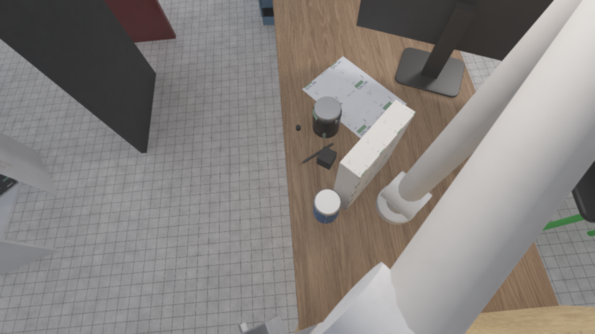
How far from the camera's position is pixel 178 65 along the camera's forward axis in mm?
2135

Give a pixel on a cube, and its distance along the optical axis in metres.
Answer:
(326,158), 0.903 metres

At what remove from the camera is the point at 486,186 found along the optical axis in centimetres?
21.3

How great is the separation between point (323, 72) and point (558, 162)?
952mm

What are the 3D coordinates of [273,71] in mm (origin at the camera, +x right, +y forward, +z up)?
(-164, 2081, 669)

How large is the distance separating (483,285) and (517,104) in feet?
0.447

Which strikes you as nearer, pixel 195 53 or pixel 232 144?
pixel 232 144

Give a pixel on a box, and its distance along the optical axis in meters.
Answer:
(371, 152), 0.644 meters

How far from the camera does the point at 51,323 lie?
59.84 inches

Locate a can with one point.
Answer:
[327, 205]

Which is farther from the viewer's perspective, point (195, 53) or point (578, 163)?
point (195, 53)

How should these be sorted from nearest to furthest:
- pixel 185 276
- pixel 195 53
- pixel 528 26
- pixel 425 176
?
1. pixel 425 176
2. pixel 528 26
3. pixel 185 276
4. pixel 195 53

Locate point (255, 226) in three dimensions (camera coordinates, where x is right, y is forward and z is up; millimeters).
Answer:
(-232, 1668, -332)

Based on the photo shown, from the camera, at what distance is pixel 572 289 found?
1.482 m

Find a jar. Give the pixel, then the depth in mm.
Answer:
[327,116], 875 mm

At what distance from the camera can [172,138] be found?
190.8cm

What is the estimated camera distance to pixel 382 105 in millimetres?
1020

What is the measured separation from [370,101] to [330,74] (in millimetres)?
179

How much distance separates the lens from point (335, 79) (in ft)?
3.509

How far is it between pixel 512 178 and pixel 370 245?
67.6 cm

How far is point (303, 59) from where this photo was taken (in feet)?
3.644
